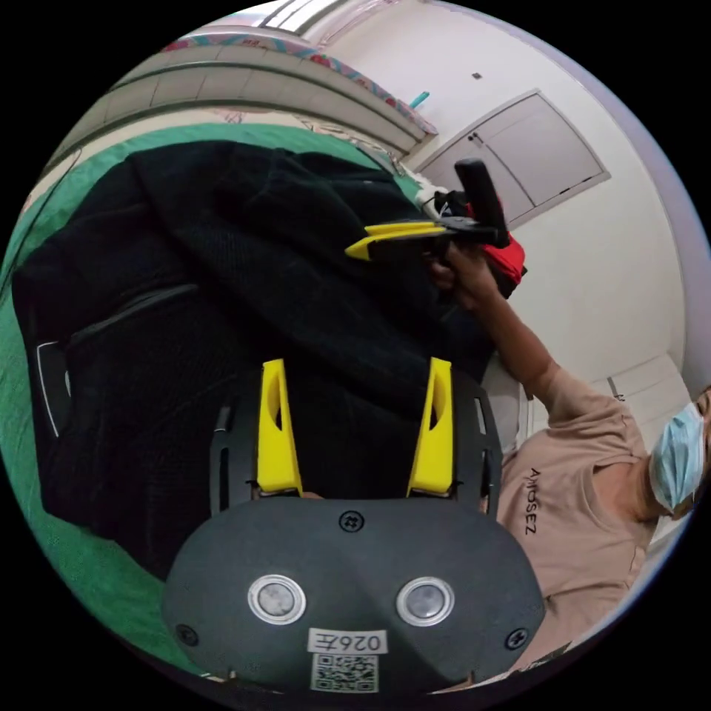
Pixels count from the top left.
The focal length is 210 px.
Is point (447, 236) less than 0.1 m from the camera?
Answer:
no
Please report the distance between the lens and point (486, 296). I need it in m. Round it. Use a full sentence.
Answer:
Relative to the camera, point (486, 296) sits at a depth of 0.26 m.
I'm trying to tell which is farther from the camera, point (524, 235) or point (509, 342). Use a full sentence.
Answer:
Measured from the camera, the farther of point (524, 235) and point (509, 342) is point (524, 235).
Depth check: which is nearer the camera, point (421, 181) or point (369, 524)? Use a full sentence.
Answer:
Point (421, 181) and point (369, 524) differ in depth, and the closer of them is point (369, 524).
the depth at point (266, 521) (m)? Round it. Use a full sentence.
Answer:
The range from the camera to point (266, 521) is 0.04 m.
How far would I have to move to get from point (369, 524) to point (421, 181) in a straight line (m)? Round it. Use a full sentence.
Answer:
The Euclidean distance from point (369, 524) to point (421, 181) measures 1.16 m.
